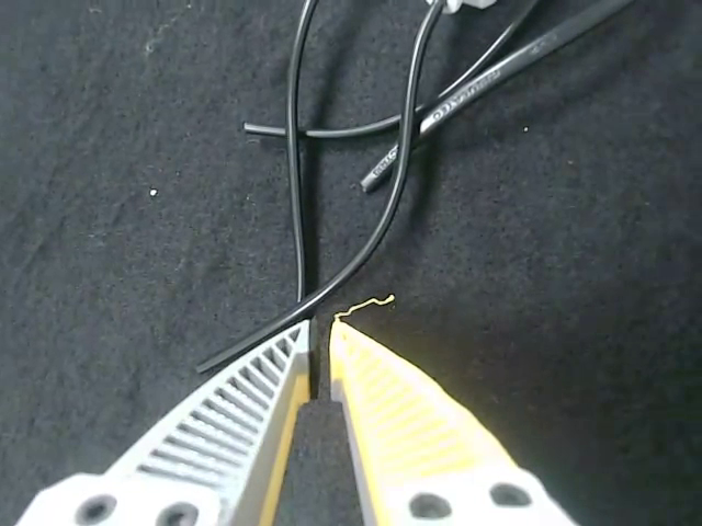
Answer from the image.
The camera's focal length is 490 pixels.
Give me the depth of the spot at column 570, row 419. ~13 centimetres
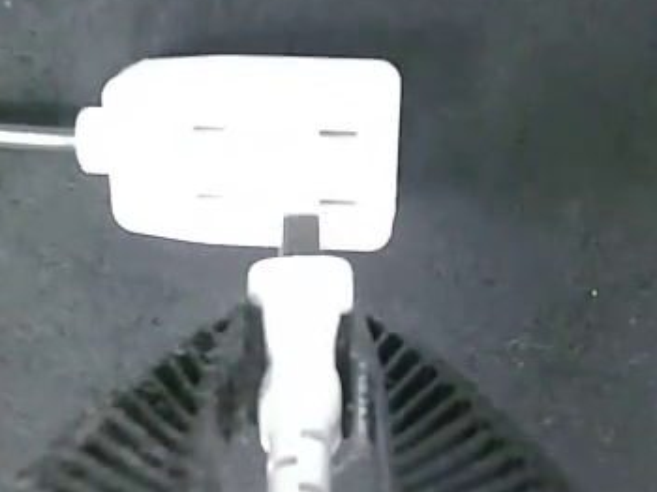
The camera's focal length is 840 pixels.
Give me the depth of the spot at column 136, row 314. ~18 centimetres
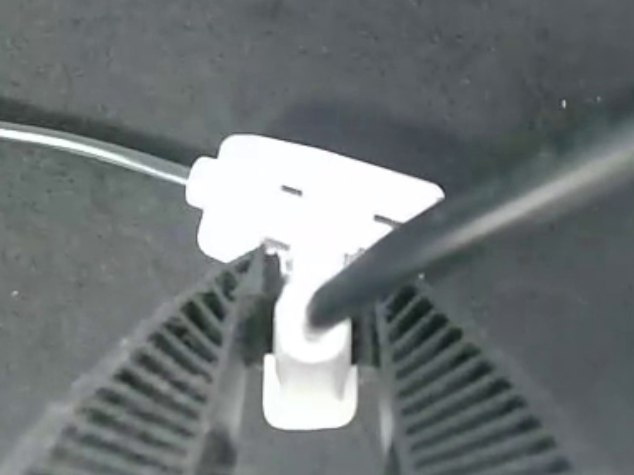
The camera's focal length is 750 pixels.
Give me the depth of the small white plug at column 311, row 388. ~12 centimetres
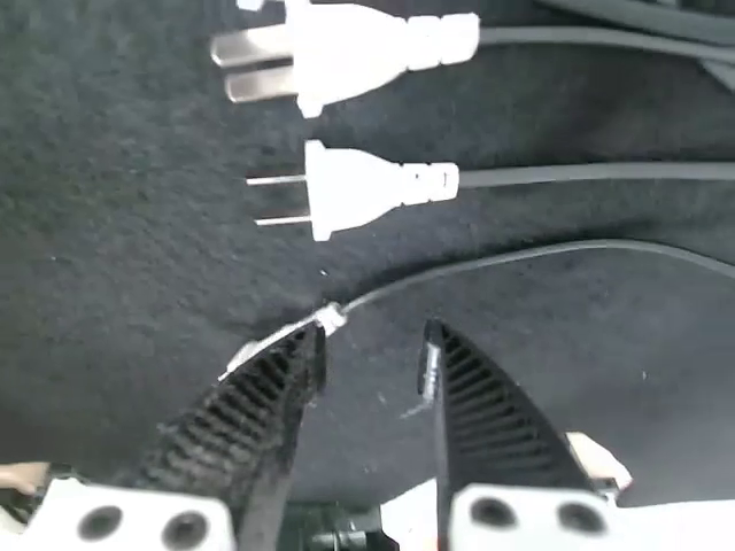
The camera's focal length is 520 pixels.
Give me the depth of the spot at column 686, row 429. ~26 centimetres
